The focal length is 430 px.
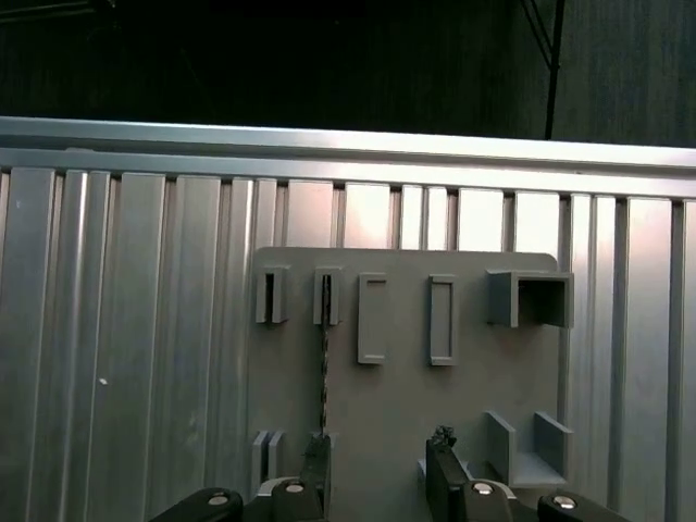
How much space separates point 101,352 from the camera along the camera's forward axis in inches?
11.68

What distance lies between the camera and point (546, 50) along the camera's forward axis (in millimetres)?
1047

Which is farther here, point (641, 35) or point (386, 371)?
point (641, 35)

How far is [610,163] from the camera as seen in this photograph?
30.2 centimetres

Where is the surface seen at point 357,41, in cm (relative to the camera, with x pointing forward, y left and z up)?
(112.4, -2.8, 59.0)

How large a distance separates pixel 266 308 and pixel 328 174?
10.2 cm

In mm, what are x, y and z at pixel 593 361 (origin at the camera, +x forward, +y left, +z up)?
(297, -172, -66)

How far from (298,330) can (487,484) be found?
19.4 cm

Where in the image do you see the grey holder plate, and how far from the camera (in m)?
(402, 402), 0.290 m

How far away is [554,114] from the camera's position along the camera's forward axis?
110.6 centimetres

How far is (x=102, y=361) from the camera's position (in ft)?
0.973

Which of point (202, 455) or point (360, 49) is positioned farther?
point (360, 49)

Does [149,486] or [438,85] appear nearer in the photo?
[149,486]

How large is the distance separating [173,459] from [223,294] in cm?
11.9

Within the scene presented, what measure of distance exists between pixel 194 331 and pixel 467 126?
1.000m

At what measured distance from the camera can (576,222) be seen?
0.301 m

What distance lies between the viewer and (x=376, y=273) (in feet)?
0.930

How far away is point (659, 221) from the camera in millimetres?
301
